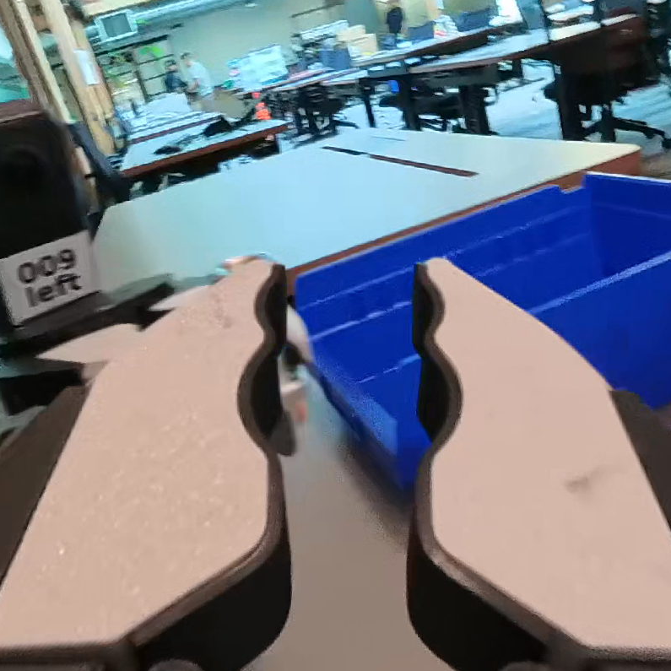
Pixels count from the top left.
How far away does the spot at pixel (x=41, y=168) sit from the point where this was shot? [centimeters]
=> 26.1 cm
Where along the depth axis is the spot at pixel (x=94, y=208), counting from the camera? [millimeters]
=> 3630 mm
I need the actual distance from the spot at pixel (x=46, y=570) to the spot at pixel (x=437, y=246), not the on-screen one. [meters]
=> 0.511 m
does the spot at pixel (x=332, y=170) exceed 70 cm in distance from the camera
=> Yes
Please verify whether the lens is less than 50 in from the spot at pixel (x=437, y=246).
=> Yes
